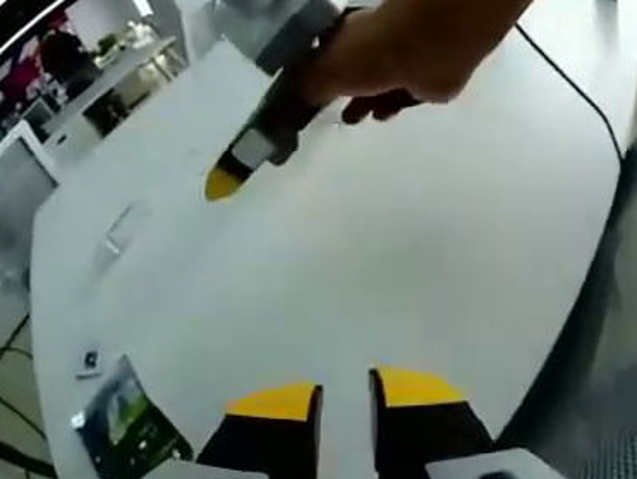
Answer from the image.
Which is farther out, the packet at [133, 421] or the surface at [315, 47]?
The packet at [133, 421] sits farther back.
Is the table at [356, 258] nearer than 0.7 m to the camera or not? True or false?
true
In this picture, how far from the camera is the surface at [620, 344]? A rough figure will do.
Roughly 0.17 m.
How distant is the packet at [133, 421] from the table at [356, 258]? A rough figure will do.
I get 0.26 m.
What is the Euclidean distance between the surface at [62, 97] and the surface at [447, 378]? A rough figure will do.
I get 4.35 m.
